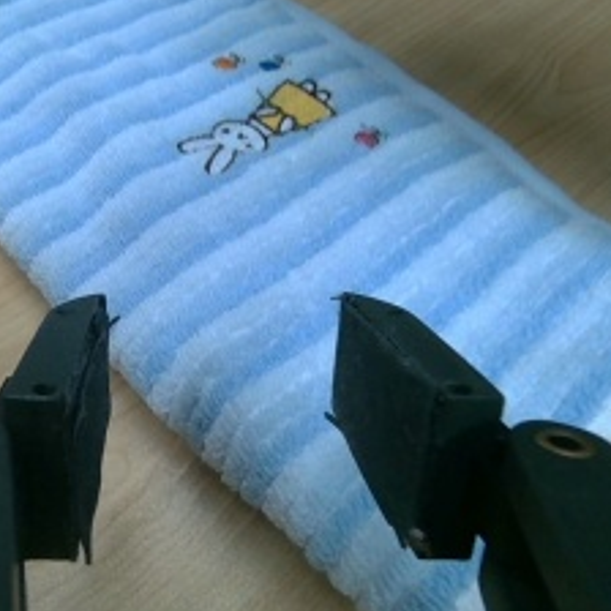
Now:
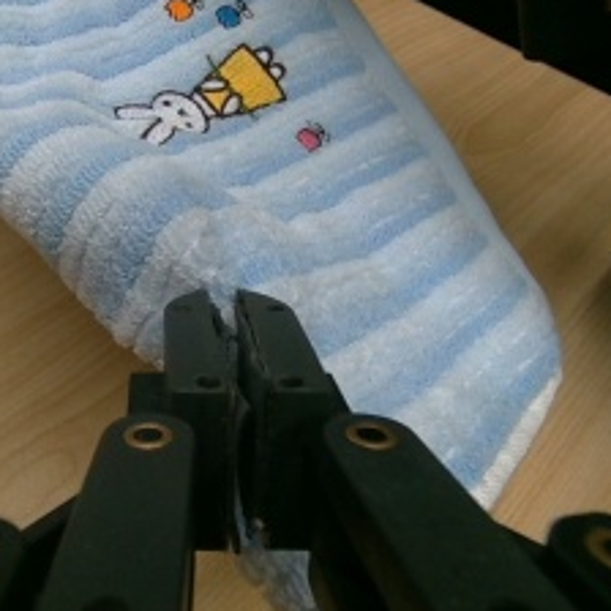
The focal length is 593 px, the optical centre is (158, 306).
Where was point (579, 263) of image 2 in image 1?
out of view
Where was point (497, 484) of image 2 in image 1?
out of view
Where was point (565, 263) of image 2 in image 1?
out of view
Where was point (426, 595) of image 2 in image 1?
on the gripper
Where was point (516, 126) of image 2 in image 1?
out of view
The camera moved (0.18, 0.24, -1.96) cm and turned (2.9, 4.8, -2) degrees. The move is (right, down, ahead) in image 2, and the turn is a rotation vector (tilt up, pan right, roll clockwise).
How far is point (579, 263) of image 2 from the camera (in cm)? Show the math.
Match in image 1: out of view, so can't triangulate
Depth ≈ 23.5 cm
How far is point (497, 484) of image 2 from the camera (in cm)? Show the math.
Match in image 1: out of view, so can't triangulate
Depth ≈ 15.2 cm
